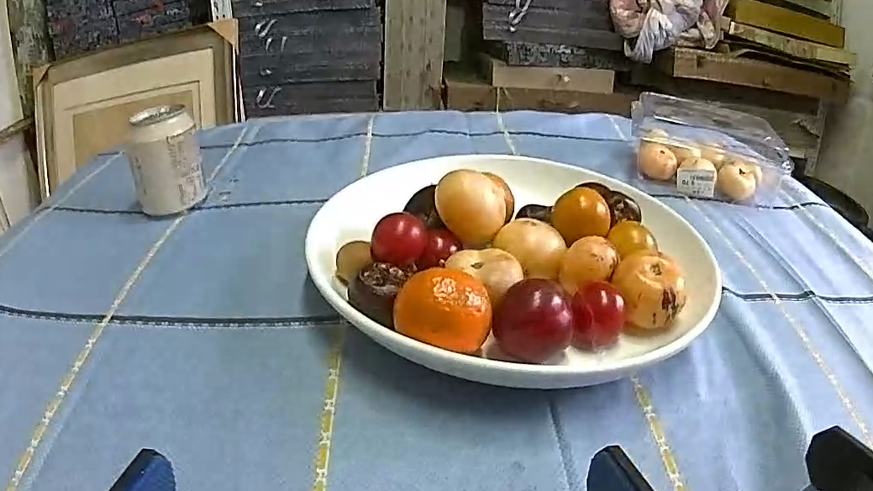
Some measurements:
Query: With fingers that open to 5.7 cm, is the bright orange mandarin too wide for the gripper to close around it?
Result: no
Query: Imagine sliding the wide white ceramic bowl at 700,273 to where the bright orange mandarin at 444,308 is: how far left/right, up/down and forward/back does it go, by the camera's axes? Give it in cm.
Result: left: 17 cm; down: 2 cm; back: 5 cm
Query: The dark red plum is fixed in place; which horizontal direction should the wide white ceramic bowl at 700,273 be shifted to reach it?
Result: left
